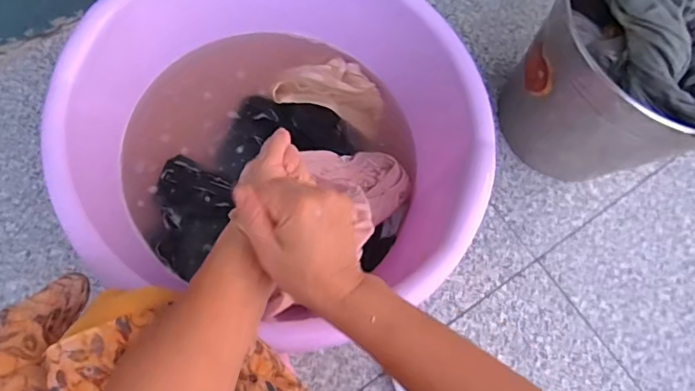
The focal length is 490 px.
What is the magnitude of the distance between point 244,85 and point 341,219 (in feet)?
1.647

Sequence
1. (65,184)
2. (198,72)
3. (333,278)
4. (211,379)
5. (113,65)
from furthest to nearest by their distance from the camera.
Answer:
(198,72), (113,65), (65,184), (333,278), (211,379)

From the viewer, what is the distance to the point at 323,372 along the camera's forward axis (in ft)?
2.420

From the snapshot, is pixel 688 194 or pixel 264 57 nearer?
pixel 264 57

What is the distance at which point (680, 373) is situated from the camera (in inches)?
33.19

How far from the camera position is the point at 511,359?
805mm

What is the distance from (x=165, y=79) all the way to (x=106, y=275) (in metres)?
0.340

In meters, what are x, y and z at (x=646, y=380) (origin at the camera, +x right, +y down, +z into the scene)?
(0.440, 0.275, 0.834)

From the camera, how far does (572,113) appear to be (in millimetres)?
761

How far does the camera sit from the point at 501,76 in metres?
0.946

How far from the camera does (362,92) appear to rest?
32.33 inches

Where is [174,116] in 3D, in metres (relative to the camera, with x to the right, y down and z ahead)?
(-0.275, -0.126, 0.749)

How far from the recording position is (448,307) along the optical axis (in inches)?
31.87

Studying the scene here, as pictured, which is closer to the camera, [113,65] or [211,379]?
[211,379]

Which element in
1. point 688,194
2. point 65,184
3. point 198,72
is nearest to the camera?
point 65,184

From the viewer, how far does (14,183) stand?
723 millimetres

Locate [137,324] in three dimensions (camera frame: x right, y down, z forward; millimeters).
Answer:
(-149, 91, 336)

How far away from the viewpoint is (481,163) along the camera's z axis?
2.093 ft

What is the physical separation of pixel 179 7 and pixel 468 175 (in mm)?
471

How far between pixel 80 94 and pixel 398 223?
1.584ft

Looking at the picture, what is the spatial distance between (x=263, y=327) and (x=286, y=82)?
1.303ft

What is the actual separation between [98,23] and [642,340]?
3.025 feet

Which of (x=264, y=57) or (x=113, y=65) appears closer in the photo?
(x=113, y=65)
